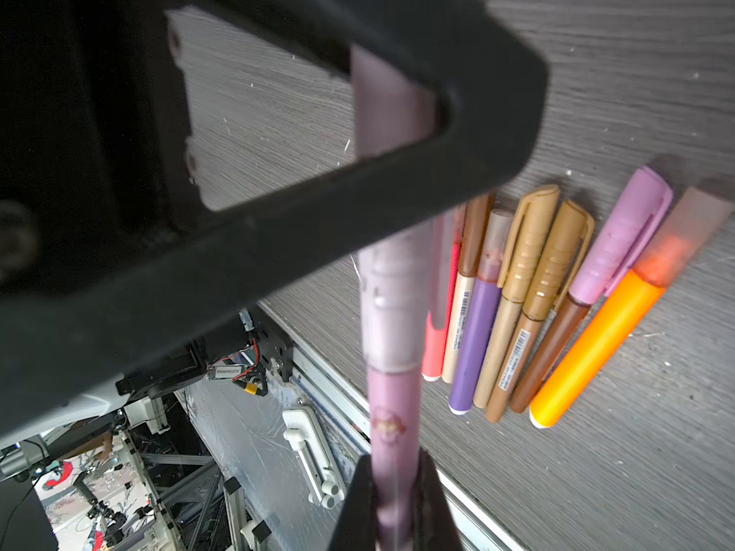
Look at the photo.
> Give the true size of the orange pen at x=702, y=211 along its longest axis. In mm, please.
129 millimetres
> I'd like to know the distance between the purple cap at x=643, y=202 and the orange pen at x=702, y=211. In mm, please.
18 millimetres
